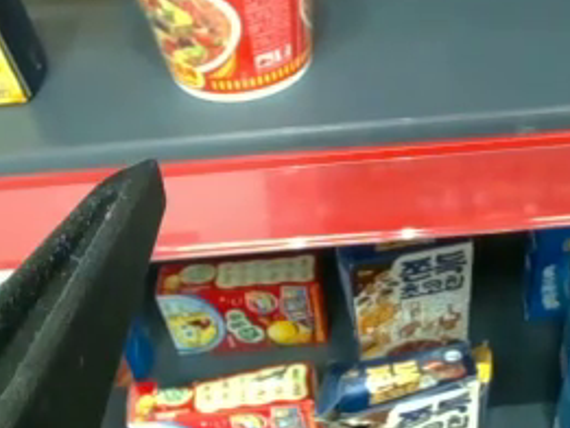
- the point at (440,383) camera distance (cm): 48
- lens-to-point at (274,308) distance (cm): 67
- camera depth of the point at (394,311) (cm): 60
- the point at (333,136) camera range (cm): 29
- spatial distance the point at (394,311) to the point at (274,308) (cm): 13
